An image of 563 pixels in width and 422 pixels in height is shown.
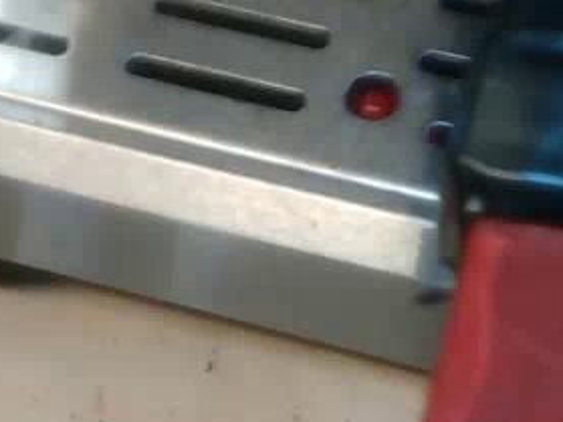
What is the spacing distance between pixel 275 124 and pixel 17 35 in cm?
5.8

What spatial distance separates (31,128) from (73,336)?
0.191 ft

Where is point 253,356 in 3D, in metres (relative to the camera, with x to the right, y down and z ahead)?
(-0.006, 0.032, 0.275)

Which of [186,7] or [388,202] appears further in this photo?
[186,7]

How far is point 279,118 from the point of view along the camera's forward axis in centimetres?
24.1

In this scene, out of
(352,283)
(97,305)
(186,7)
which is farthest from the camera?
(97,305)

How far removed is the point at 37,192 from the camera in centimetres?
24.2

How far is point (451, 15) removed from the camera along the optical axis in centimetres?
25.0

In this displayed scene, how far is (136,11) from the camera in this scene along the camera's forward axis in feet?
0.849

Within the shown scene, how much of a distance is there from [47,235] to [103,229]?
0.012 metres

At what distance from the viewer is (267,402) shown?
269 mm

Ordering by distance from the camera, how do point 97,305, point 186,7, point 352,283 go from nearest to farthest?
point 352,283 → point 186,7 → point 97,305

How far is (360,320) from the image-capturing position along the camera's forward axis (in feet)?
0.758

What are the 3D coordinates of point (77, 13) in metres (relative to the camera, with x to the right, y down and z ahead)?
(-0.041, -0.040, 0.260)

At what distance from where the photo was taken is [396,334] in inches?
9.04

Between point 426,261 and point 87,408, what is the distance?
0.093m

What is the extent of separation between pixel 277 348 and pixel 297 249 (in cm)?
5.2

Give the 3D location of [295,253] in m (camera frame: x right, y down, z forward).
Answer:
(0.003, 0.008, 0.229)

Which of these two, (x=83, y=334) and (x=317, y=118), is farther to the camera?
(x=83, y=334)

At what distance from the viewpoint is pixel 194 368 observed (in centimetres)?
27.5

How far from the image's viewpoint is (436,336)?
0.740 ft

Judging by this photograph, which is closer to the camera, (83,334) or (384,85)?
(384,85)

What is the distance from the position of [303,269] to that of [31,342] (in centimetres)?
8.4
